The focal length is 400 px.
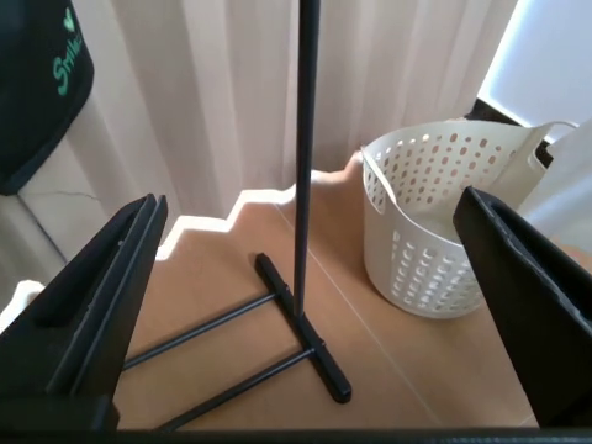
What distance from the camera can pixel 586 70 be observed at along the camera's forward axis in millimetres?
1127

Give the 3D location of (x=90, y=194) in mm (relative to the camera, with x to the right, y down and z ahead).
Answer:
(-472, -64, 908)

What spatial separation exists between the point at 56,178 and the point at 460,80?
3.949 ft

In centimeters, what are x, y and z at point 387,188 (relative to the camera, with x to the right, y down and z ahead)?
(16.0, -6.0, 71.8)

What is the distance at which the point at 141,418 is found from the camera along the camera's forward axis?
0.819 m

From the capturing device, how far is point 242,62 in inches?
35.69

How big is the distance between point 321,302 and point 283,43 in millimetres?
610

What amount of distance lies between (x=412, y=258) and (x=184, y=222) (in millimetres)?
645

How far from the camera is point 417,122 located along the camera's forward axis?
1353mm

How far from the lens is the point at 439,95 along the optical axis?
131.5cm

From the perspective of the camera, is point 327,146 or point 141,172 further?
point 327,146

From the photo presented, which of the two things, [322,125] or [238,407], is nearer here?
[238,407]

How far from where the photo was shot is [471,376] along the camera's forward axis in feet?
2.937

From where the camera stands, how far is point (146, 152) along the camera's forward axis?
908 millimetres

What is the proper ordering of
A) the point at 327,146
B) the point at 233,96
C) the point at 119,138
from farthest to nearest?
the point at 327,146 > the point at 233,96 > the point at 119,138

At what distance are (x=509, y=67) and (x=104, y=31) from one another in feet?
3.926

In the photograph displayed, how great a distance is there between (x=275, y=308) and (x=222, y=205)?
0.320 m

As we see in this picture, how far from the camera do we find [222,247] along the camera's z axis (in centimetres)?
111.5

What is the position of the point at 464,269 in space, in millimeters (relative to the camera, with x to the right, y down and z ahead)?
(314, 89, 769)

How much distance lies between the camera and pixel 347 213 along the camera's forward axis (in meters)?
1.206

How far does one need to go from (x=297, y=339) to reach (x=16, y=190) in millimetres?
663

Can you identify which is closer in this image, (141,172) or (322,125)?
(141,172)

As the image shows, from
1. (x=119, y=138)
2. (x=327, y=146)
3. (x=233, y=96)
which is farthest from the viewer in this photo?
(x=327, y=146)
